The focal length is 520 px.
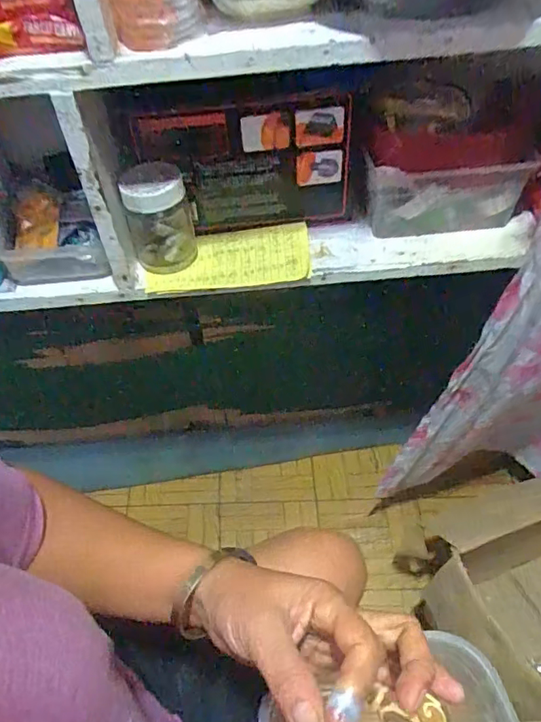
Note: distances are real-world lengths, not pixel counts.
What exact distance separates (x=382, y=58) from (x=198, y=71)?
0.16 metres

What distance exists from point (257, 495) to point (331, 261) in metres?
0.68

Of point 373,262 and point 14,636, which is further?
point 373,262

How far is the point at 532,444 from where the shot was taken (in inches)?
39.55

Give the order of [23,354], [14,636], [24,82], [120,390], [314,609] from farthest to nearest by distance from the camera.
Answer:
[120,390]
[23,354]
[24,82]
[314,609]
[14,636]

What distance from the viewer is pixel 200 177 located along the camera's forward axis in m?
0.66

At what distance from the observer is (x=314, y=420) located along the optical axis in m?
1.26

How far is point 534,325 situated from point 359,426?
2.165 feet

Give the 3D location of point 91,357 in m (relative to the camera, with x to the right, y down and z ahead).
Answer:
(-0.370, -0.001, 1.066)

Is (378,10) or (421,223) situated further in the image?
(421,223)

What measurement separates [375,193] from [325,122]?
4.03 inches

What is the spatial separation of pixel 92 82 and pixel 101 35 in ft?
0.12

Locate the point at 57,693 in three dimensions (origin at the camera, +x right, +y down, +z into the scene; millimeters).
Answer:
(-101, 158, 223)

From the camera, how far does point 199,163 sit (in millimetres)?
642

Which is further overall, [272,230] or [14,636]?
[272,230]

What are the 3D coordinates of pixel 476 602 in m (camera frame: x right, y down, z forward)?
(0.296, 0.349, 0.711)

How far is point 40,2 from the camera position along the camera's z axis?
0.46 meters

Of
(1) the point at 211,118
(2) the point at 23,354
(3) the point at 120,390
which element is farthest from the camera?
(3) the point at 120,390

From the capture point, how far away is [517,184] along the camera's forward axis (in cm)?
63.5

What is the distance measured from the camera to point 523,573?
0.98 metres

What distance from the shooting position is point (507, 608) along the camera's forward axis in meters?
0.93

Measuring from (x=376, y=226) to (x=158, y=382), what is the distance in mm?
641

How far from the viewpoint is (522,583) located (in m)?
0.96
